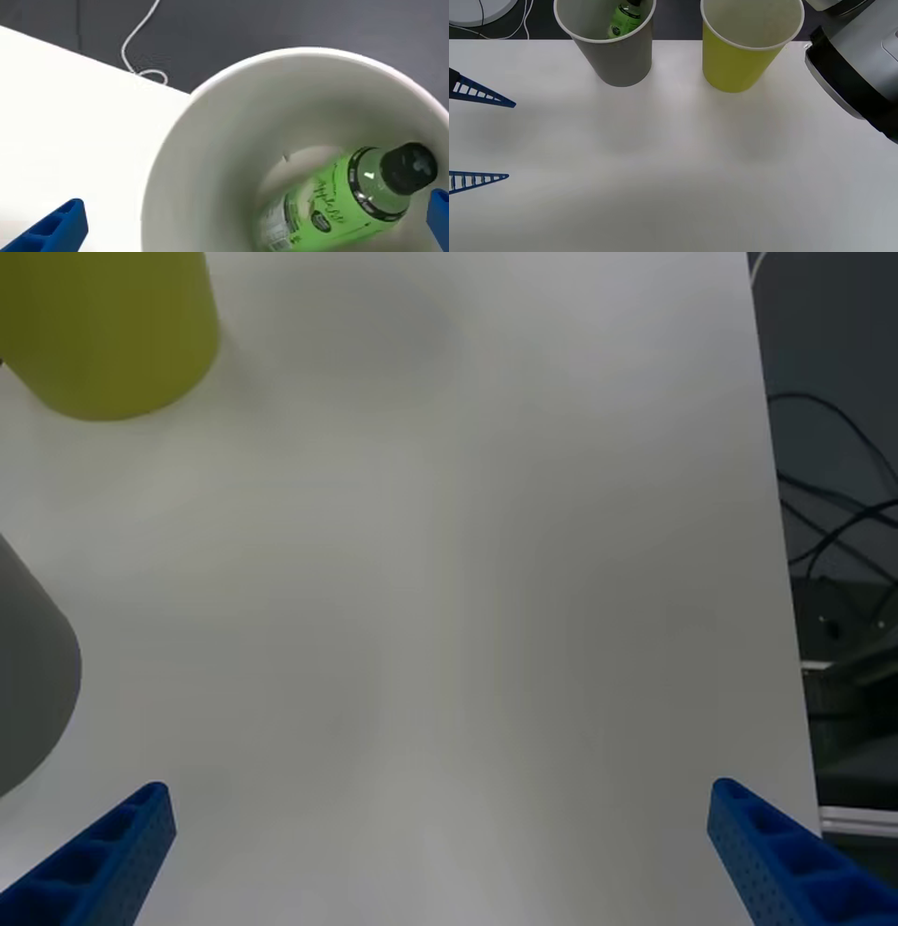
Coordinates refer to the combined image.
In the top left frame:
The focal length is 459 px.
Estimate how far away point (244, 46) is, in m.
1.323
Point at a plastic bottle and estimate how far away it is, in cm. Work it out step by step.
Position in the image: (333, 206)
Endpoints: (329, 162), (364, 239)
Size in pixels = √((364 - 329)² + (239 - 162)²) = 85 px
True size ≈ 6.1 cm
Depth = focal length × true size / size in pixels = 459 × 6.1 / 85 = 32.9 cm
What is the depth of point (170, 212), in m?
0.313
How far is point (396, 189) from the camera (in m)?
0.299
